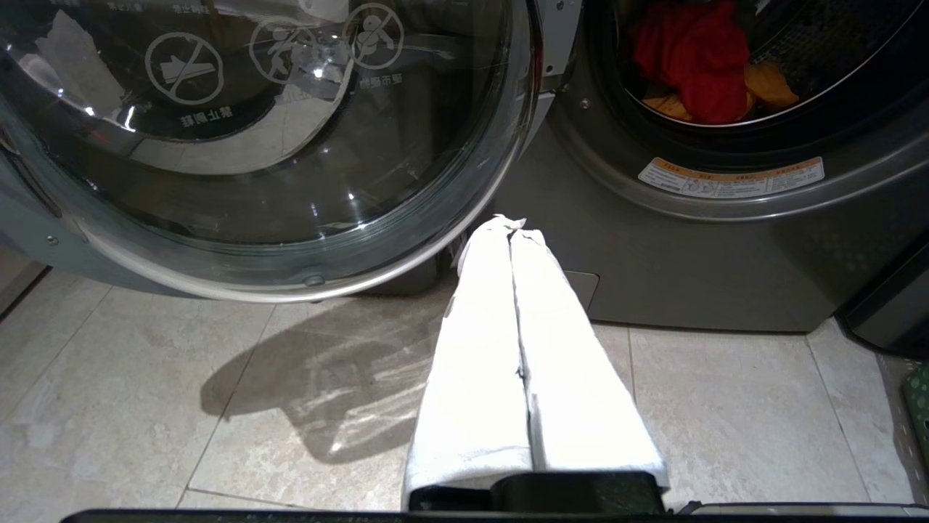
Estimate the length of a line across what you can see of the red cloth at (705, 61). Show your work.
Actual span ≈ 16.5 cm
Edges: (634, 61), (747, 61)
Span in pixels = 747 − 634 = 113 px
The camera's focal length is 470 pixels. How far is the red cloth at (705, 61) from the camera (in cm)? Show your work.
Depth = focal length × actual span ÷ span in pixels = 470 × 16.5 ÷ 113 = 68.6 cm
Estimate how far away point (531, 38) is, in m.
0.433
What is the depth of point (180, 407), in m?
0.770
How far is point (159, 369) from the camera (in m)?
0.814
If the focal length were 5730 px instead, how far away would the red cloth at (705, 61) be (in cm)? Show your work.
Depth = focal length × actual span ÷ span in pixels = 5730 × 16.5 ÷ 113 = 836.7 cm
